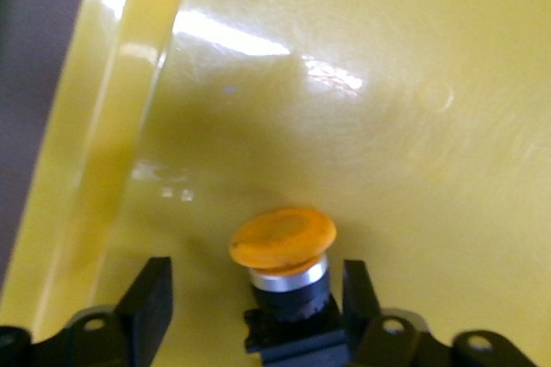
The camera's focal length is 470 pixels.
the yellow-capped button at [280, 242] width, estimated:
3.7 cm
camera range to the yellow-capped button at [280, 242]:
16.3 cm
